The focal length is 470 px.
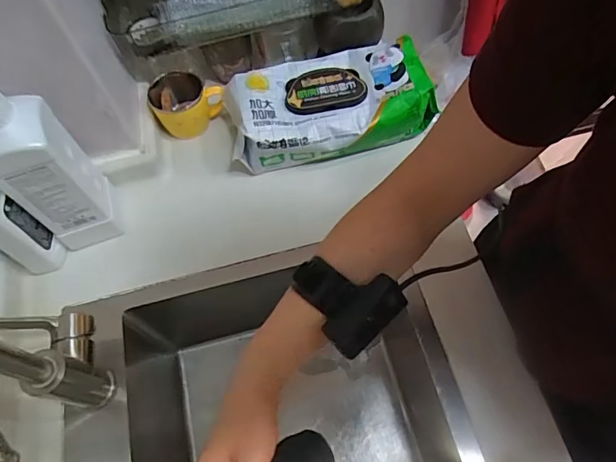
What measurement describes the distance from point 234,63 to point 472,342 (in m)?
0.53

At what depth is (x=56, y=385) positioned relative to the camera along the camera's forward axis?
45.7cm

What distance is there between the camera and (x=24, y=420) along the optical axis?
0.53m

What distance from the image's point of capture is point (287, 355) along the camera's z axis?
380mm

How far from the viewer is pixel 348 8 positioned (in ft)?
2.15

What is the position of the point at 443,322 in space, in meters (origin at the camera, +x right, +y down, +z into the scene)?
(0.166, 0.112, 0.566)

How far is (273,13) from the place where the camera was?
0.63m

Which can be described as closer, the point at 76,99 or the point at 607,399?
the point at 607,399

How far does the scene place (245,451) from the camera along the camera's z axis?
1.131 feet

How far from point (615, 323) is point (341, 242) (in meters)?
0.26

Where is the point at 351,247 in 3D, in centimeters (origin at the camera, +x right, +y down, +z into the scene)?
(3.7, 1.4, 39.4)

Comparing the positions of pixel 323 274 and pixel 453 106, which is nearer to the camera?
pixel 453 106

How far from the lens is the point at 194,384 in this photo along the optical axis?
736 millimetres

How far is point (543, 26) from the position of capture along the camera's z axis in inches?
11.60

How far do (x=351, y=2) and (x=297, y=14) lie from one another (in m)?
0.08

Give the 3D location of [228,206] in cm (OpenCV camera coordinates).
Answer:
(-11.8, -3.6, 69.0)

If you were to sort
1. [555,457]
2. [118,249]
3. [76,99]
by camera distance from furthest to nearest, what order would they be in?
[118,249], [76,99], [555,457]

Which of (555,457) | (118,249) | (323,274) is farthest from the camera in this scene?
(118,249)

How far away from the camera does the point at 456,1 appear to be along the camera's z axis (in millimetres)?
811

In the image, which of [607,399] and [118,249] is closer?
[607,399]

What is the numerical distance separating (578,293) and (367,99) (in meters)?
0.35

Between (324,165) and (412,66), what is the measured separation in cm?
18.1

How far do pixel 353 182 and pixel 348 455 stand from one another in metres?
0.40
